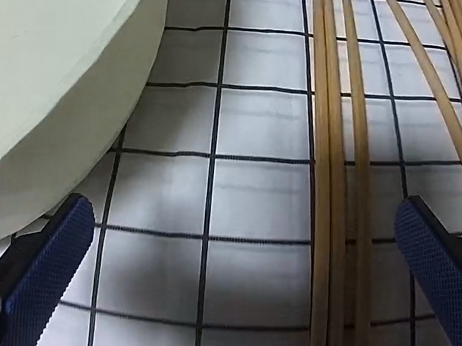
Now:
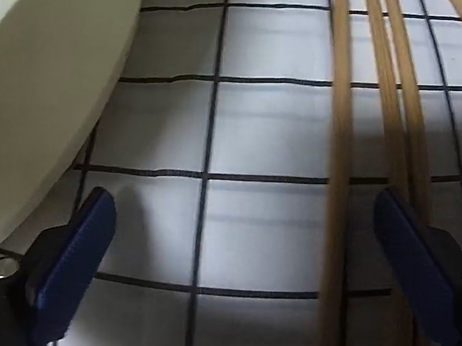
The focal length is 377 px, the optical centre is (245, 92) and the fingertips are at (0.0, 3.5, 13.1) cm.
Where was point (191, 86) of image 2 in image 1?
[201, 91]
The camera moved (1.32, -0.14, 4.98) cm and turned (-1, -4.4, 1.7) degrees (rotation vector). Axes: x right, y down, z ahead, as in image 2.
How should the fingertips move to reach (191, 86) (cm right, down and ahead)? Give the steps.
Same point in image 1: (201, 91)
Lens distortion: small
Corrected for the turn = (201, 91) rotated by (1, 4.4, -1.7) degrees = (230, 85)
Parallax in x = 230 - 191 = 39 px
Pixels from centre = 230 - 245 = -15 px
Depth = (focal length · move right - pixels from centre · move ahead) / parallax = (377 · 1.32 - (-15) · 4.98) / 39 = (497.64 - (-74.7)) / 39 = 572.34 / 39 = 14.7 cm
Right of the camera = (x - centre x) · depth / focal length = (191 - 245) · 14.7 / 377 = -2.1 cm
Down from the camera = (y - centre y) · depth / focal length = (86 - 92) · 14.7 / 377 = -0.2 cm
From the fingertips = (right, down, depth) - fingertips = (-2.1, -0.2, 14.7) - (0.0, 3.5, 13.1) = (-2.1, -3.7, 1.6) cm
Would closing now pinch that exact spot? no
